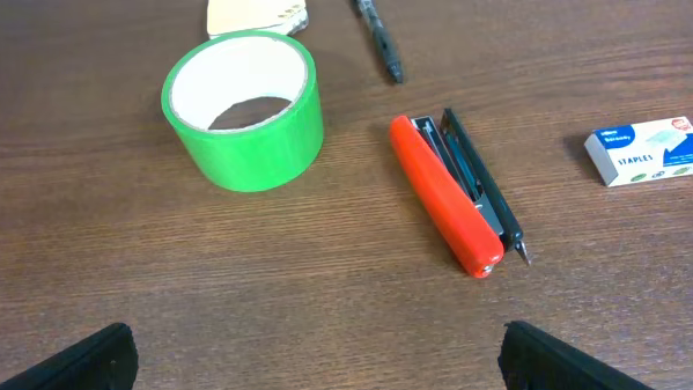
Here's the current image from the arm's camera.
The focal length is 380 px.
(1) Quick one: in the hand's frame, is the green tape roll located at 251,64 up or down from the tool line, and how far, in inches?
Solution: up by 2 in
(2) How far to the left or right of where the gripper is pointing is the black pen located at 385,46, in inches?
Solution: right by 2 in
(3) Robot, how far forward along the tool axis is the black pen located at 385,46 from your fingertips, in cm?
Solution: 23 cm
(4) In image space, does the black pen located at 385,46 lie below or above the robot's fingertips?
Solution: above
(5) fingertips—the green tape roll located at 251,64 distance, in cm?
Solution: 21 cm
